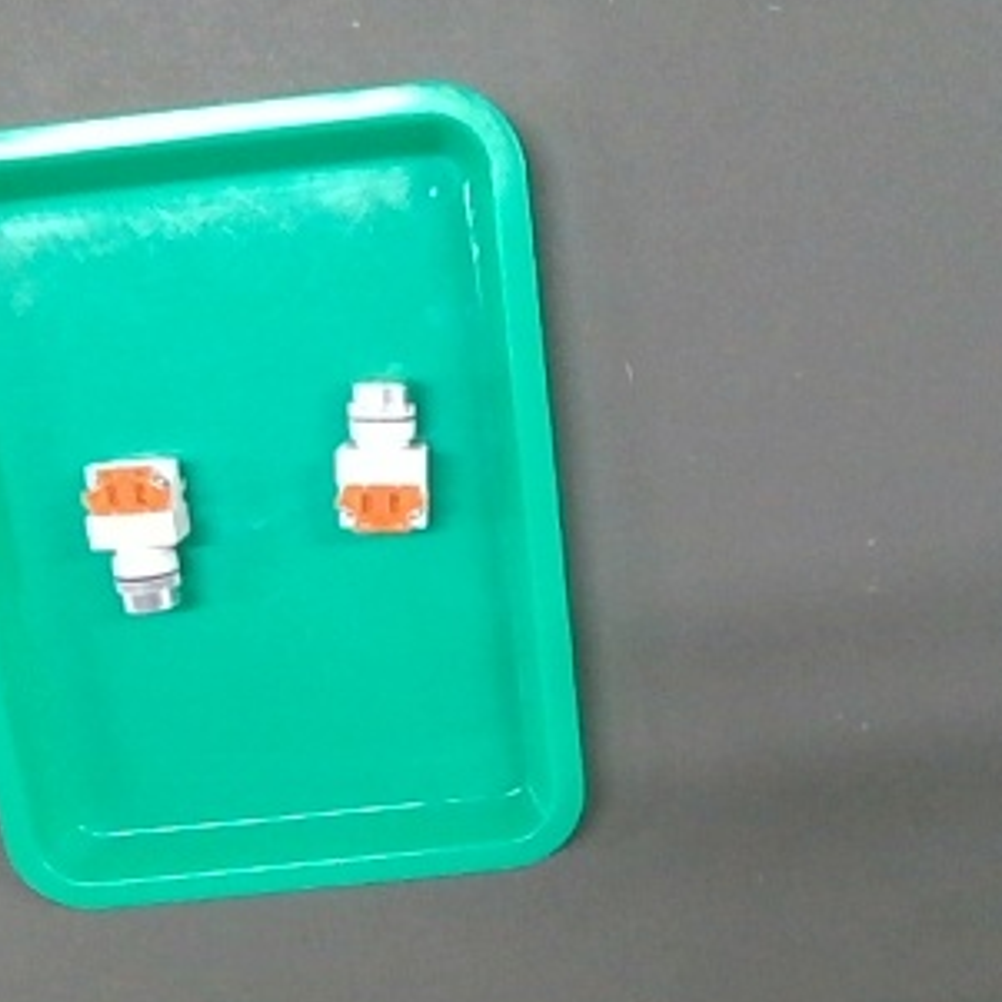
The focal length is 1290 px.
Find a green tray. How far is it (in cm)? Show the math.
Pixel: (178, 284)
Edge pixels: (185, 112), (271, 890)
Apparent span = sqrt((271 - 185)**2 + (890 - 112)**2) = 783 px
True span ~ 33.1 cm
Distance = focal length * true span / apparent span = 1290 * 33.1 / 783 = 54.5 cm
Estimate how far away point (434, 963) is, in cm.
63.5
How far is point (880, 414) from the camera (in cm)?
55.8
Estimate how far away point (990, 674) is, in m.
0.59
